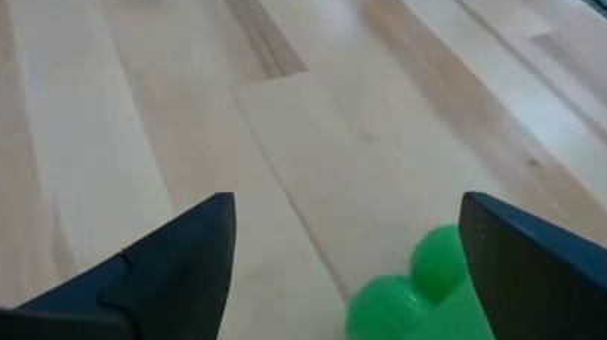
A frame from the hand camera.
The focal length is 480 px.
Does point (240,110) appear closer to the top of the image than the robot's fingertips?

Yes.

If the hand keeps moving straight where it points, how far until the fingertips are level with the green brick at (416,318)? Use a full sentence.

Ignoring sideways offset, the green brick at (416,318) is ahead of the fingertips along the tool axis by 2.1 cm.

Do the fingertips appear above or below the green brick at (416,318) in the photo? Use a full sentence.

In the photo, the fingertips are above the green brick at (416,318).

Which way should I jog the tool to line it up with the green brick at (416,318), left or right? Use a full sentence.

For alignment with the green brick at (416,318), the direction of travel is right.

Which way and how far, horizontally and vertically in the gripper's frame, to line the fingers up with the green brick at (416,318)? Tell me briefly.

You'd move 2.1 cm to the right and 4.8 cm down.

